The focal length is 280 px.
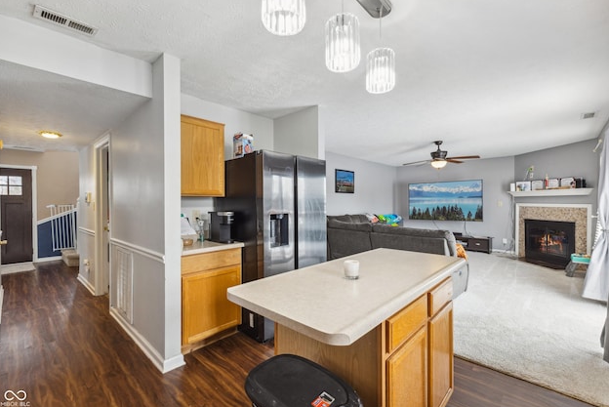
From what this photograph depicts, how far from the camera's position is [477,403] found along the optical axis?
1.80 metres

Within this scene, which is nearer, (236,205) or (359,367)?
(359,367)

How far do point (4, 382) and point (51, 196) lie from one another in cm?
579

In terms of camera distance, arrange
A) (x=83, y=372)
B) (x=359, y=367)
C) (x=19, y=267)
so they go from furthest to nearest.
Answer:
(x=19, y=267)
(x=83, y=372)
(x=359, y=367)

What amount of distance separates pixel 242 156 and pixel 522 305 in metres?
3.72

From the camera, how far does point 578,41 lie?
2.00 m

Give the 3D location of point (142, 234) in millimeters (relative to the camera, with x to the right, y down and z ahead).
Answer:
(-1469, 283, 2520)

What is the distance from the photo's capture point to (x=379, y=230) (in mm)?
4108

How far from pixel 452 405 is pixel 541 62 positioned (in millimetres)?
2719

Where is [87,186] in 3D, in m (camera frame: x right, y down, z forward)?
(-3.30, -0.25, 4.24)

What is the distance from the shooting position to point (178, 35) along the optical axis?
1949mm

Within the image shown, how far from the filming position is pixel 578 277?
4.50 metres

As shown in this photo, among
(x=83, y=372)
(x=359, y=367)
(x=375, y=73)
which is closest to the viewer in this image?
(x=359, y=367)

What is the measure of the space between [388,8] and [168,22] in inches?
54.3

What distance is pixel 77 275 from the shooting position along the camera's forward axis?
478cm

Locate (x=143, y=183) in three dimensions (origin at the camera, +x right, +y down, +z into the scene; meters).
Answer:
(-1.43, -0.18, 2.48)

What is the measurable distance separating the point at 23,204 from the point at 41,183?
75 centimetres

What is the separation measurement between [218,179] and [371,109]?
6.61 ft

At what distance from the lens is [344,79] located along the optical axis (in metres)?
2.62

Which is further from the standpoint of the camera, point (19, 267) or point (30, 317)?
point (19, 267)

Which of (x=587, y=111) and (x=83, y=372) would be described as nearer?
(x=83, y=372)

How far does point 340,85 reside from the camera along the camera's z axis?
9.01 feet

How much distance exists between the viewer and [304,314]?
3.16 ft
